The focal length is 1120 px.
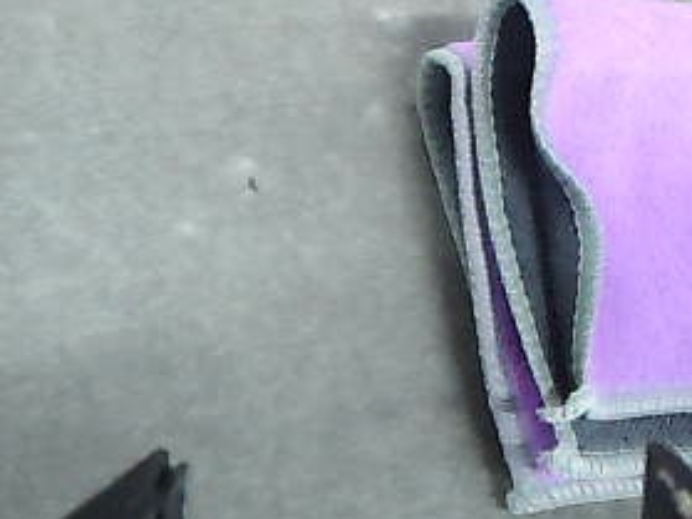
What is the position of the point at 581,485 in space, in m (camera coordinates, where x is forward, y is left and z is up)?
(0.266, -0.056, -0.053)

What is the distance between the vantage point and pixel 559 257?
0.903 feet

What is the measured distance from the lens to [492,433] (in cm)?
28.3

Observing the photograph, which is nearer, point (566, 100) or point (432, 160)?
point (566, 100)

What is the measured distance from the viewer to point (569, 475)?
0.865ft

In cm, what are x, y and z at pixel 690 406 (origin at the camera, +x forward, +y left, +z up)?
(26.6, -8.2, -3.5)

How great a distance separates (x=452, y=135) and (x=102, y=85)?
0.094 metres

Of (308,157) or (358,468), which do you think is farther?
(308,157)

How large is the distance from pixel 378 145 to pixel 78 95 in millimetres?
79

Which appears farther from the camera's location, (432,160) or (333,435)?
(432,160)

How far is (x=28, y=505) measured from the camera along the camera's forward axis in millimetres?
247

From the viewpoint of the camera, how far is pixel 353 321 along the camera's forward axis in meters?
0.284

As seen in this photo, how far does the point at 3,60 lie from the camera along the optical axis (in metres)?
0.285

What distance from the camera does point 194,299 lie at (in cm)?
27.5

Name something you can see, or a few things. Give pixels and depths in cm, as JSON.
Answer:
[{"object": "cloth", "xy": [663, 244], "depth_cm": 27.8}]

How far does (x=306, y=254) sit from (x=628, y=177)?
3.31 inches

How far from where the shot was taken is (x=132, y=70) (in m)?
0.294
